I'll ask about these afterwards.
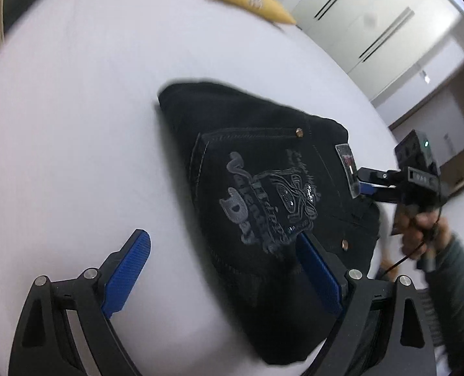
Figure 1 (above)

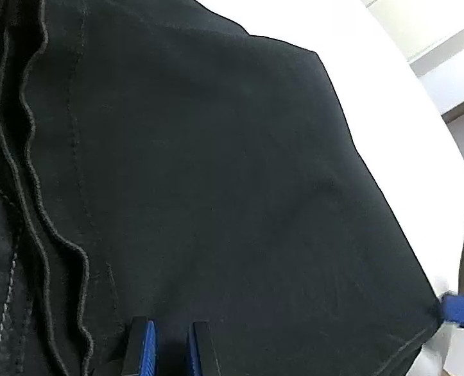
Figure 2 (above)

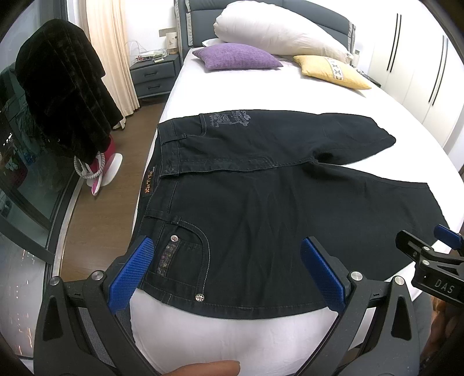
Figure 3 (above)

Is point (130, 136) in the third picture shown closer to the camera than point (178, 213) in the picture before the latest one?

nope

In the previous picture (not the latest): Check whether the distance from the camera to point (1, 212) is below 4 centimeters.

nope

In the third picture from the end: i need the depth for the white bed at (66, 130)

12.5 centimeters

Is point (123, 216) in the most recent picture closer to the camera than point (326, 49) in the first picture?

yep

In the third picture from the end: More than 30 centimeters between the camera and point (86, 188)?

nope

